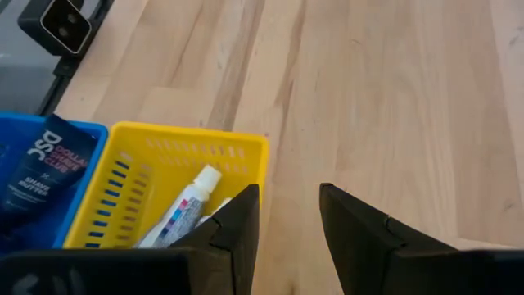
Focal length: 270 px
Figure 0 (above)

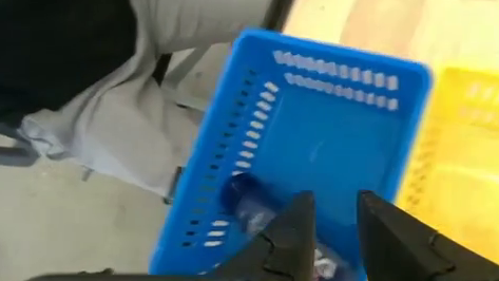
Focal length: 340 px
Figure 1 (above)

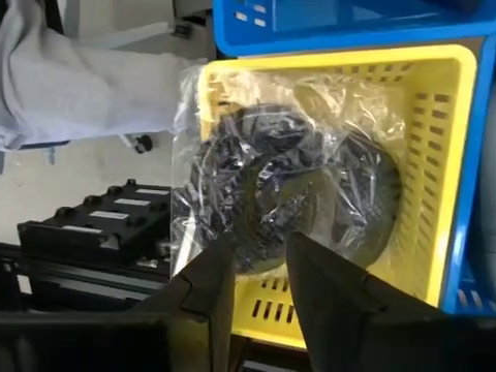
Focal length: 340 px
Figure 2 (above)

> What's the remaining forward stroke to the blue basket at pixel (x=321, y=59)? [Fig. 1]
0.098m
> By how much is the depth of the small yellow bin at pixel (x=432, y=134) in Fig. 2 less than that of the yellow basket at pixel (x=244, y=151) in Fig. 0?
0.034m
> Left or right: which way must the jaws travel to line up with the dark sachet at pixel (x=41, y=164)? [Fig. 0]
left
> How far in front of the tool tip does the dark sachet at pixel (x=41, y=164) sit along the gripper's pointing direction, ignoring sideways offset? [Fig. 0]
0.076m
